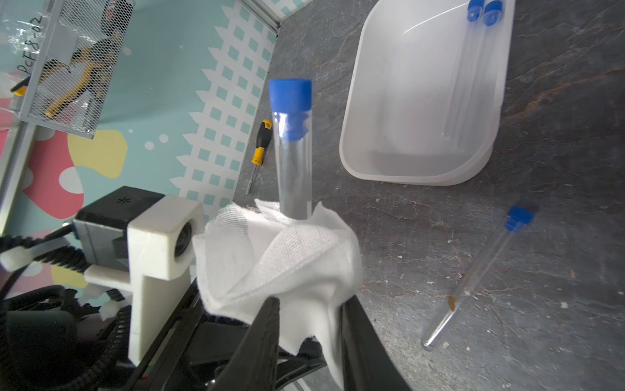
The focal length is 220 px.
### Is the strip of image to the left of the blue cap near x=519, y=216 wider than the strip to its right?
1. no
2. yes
2.

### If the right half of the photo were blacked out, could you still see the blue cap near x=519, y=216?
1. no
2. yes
1.

